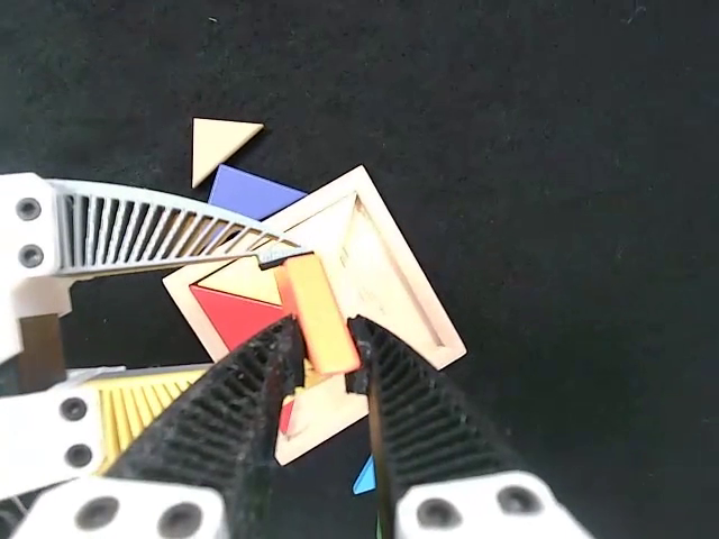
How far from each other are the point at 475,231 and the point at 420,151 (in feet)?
0.189

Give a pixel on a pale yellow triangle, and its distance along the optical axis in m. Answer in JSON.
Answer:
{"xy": [245, 281], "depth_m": 0.277}

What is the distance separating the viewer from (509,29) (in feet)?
0.973

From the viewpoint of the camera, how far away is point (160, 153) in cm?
27.4

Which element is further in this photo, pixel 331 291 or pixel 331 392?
pixel 331 392

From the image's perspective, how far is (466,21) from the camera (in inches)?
11.54

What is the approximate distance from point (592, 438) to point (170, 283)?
10.64 inches

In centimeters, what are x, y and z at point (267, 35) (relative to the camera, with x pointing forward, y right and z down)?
(27.8, -4.6, -12.3)

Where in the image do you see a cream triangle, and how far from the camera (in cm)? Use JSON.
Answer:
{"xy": [219, 144], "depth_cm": 27.6}

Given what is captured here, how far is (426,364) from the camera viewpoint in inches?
4.34

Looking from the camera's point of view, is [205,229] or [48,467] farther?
[205,229]

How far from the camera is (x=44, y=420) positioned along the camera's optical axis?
4.36 inches

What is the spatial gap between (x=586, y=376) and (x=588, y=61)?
191mm

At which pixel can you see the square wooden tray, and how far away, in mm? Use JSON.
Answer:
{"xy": [407, 267], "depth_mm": 295}

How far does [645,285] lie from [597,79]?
130mm

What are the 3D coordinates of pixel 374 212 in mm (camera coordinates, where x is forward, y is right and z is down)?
(288, 12, -28)

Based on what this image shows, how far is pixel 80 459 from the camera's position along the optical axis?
116 mm

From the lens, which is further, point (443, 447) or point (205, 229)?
point (205, 229)

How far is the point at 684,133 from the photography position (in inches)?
12.45

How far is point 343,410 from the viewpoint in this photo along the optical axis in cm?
29.5

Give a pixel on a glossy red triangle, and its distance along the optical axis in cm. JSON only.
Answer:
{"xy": [229, 317], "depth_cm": 27.5}
